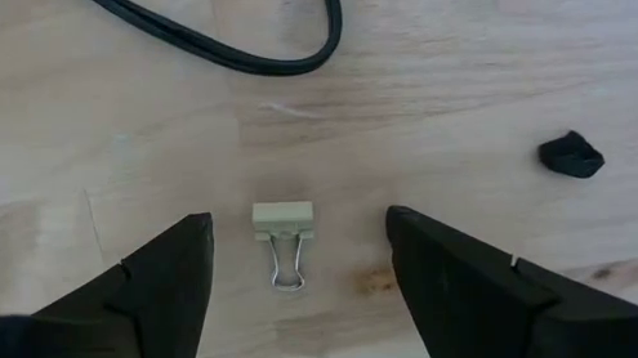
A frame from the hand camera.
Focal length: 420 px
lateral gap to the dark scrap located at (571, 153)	6.6 centimeters to the right.
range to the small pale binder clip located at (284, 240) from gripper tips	0.9 centimeters.
